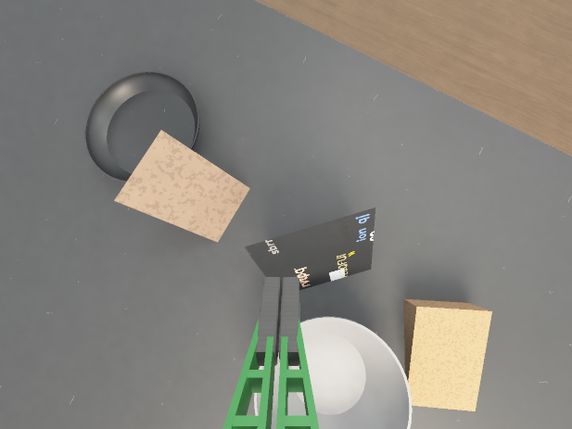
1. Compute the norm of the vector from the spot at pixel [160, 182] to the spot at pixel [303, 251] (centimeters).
11.8
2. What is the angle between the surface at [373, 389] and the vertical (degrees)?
44
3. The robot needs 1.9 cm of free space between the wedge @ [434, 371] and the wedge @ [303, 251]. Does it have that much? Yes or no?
Yes.
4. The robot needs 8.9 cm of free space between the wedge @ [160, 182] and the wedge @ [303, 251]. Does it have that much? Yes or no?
No.
